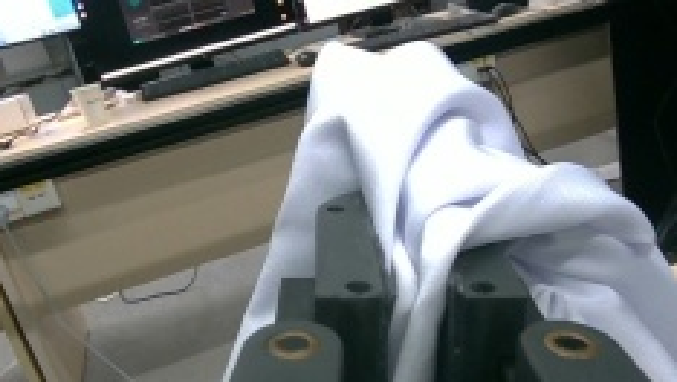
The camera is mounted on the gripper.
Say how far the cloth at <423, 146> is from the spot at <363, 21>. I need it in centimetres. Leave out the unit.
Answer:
198.6
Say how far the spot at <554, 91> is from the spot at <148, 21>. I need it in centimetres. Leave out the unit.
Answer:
117.5
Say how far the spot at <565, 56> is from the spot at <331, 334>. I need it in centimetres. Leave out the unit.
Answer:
184.8
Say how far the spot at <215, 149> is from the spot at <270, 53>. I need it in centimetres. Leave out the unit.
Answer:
41.1
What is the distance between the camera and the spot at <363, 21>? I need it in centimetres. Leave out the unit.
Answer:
202.4
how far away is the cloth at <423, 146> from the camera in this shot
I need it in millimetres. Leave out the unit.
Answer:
111
